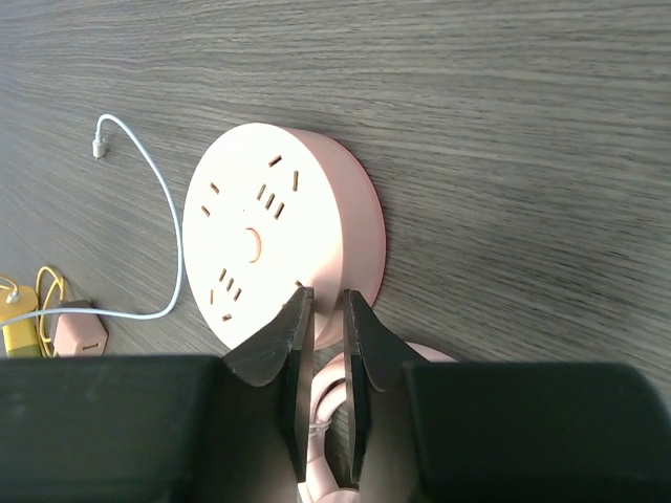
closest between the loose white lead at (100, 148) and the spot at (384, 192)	The spot at (384, 192)
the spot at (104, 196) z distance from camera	12.6 inches
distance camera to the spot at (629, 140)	4.5 inches
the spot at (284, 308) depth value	4.7 inches
